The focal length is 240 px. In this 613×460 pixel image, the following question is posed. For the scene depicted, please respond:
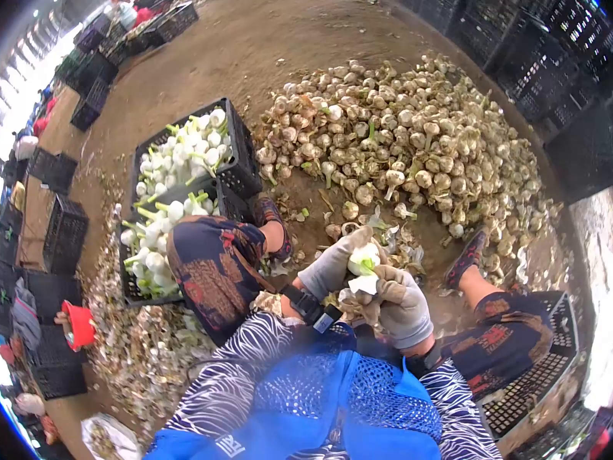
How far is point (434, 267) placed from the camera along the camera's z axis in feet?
2.19

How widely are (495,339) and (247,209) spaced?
78.6 cm

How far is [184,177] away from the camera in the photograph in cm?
67.7

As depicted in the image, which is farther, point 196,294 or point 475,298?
point 475,298

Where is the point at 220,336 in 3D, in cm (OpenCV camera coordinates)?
(-14.9, 18.1, 35.5)

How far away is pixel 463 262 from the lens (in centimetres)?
59.9

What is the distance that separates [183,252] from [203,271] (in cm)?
4.3

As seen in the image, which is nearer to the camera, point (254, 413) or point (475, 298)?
point (254, 413)

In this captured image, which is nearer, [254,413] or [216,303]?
[254,413]

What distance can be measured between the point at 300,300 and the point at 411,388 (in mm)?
214

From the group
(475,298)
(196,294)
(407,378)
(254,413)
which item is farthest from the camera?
(475,298)

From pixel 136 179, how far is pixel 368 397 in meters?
0.95

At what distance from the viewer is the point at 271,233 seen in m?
0.65

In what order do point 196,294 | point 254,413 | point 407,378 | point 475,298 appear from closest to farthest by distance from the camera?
point 254,413
point 407,378
point 196,294
point 475,298

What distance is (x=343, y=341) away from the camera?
14.28 inches

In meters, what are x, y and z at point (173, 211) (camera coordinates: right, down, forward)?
(-0.381, -0.053, 0.598)

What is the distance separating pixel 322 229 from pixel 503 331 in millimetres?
606

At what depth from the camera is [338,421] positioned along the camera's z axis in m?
0.18

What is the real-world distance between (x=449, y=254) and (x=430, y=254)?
0.07 metres

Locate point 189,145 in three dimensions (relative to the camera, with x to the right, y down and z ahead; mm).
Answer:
(-358, -257, 624)

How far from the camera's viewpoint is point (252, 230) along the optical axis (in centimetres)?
52.9

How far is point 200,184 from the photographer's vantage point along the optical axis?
0.63m

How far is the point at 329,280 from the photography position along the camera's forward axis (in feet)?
1.18
